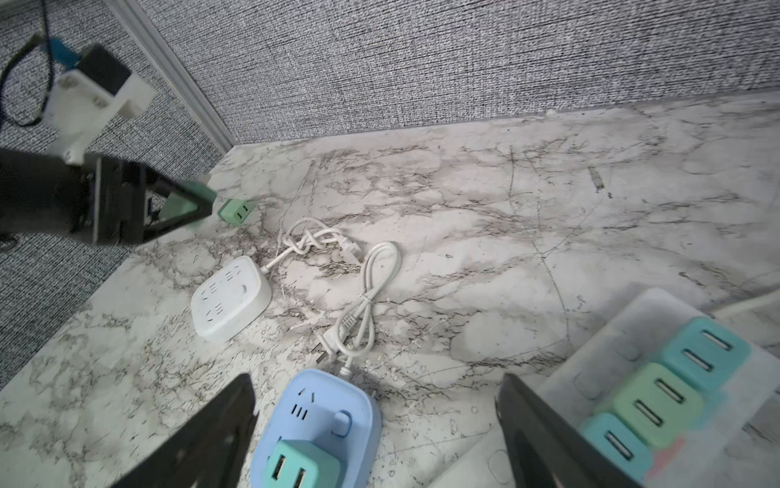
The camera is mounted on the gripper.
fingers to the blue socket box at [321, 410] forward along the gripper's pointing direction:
9.2 centimeters.
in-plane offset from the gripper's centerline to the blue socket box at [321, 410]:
5.5 centimeters left, 15.3 centimeters down.
